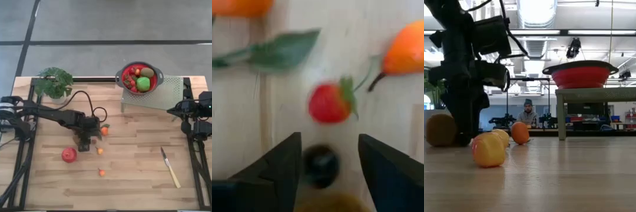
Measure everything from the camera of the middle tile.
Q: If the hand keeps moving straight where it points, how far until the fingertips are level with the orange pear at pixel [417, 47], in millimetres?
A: The along-axis distance from the fingertips to the orange pear at pixel [417, 47] works out to 12 mm.
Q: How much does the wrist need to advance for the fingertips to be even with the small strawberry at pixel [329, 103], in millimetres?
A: The forward distance from the fingertips along the gripper's axis to the small strawberry at pixel [329, 103] is 15 mm.
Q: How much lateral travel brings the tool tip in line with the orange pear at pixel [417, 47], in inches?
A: The lateral move that lines the hand up with the orange pear at pixel [417, 47] is 1.8 in right.
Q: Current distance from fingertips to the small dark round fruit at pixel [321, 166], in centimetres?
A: Measured at the fingertips, my distance to the small dark round fruit at pixel [321, 166] is 2.0 cm.
